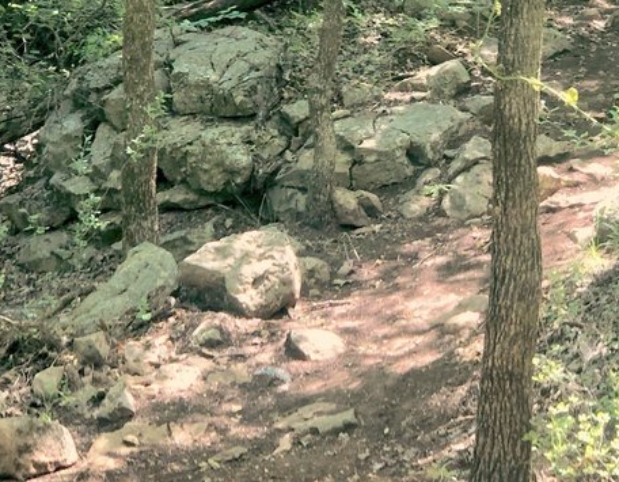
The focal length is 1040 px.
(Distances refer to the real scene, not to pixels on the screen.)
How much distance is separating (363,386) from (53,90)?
24.6ft

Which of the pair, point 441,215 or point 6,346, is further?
point 441,215

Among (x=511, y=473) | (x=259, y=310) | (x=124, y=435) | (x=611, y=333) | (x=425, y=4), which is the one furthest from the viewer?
(x=425, y=4)

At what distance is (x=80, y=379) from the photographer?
871cm

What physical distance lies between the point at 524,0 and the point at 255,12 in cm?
943

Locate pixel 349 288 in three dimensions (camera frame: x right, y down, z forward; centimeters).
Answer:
(39, 45, 999)

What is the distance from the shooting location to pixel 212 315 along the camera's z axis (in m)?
9.49

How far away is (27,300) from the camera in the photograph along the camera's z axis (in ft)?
35.9

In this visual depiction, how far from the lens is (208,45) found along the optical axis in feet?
42.4

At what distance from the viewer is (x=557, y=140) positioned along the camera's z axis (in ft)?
37.1

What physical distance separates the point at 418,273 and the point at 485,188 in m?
1.54

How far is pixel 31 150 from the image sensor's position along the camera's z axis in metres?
13.9

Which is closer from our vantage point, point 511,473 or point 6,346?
point 511,473

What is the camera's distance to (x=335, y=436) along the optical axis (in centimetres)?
753

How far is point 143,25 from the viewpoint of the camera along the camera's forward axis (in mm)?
10161

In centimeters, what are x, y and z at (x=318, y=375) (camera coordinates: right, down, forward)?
(8, 110, 856)

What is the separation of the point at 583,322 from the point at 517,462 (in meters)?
1.96

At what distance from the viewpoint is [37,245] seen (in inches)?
478

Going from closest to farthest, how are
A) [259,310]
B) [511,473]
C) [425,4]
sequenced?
[511,473] → [259,310] → [425,4]

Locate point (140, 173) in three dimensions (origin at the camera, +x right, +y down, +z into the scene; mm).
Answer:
(-1696, -687, 10549)

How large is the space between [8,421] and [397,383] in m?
2.87

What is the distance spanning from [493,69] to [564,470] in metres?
1.90

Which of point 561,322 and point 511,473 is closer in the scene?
point 511,473
